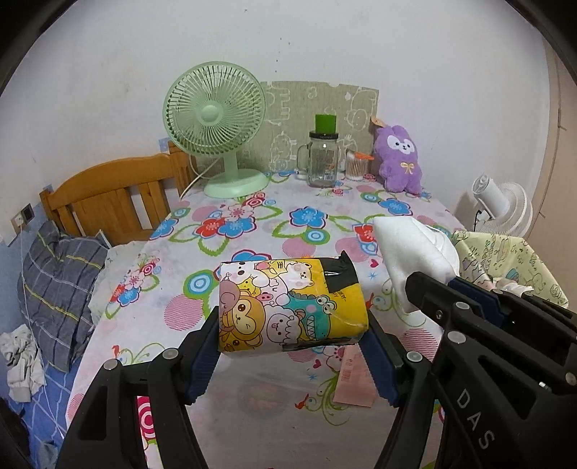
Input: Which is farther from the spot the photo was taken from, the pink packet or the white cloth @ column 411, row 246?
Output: The pink packet
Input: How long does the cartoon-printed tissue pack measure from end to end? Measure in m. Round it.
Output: About 0.07 meters
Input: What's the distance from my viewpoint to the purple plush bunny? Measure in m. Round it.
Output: About 0.51 meters
